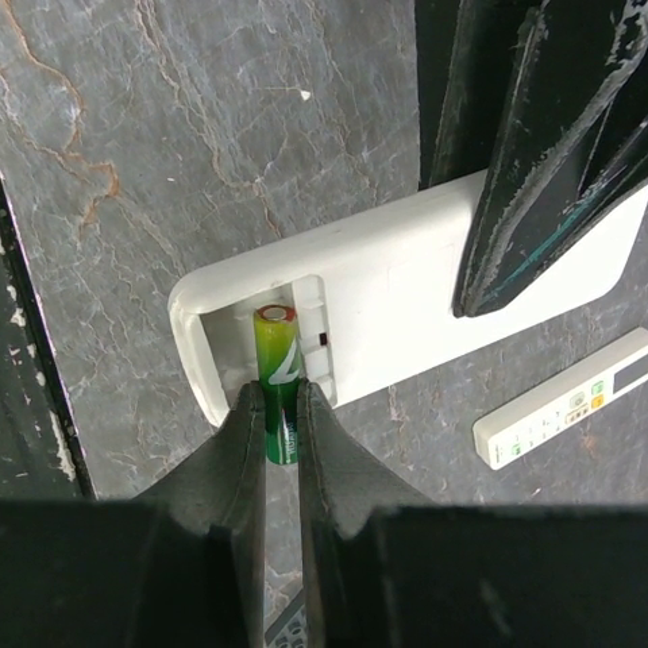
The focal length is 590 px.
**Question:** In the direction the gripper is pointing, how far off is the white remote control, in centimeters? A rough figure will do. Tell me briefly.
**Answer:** 11 cm more.

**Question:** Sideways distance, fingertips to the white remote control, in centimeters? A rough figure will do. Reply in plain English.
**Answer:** 16 cm to the right to line up with the white remote control.

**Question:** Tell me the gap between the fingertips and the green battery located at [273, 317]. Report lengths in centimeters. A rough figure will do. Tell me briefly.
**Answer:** About 3 cm from the green battery.

